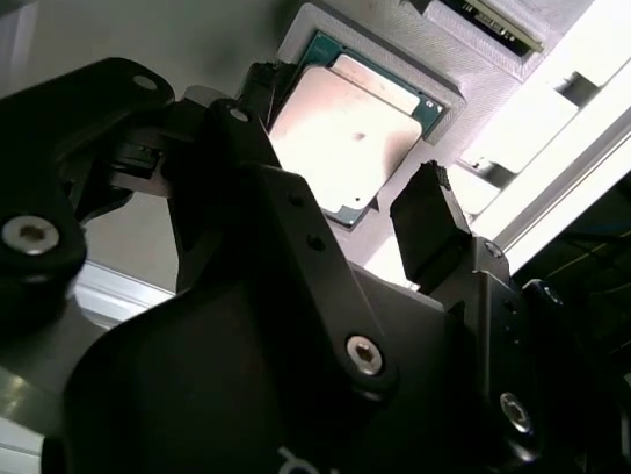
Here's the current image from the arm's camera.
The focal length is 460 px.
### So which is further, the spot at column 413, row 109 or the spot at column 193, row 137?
the spot at column 413, row 109

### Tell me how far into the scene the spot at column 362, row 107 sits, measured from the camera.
~138 mm

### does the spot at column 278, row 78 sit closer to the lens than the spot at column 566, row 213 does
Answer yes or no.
yes

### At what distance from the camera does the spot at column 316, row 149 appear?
~146 mm

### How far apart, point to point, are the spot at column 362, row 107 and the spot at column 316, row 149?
~20 mm

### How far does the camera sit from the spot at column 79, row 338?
~65 mm

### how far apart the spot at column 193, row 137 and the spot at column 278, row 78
~43 mm

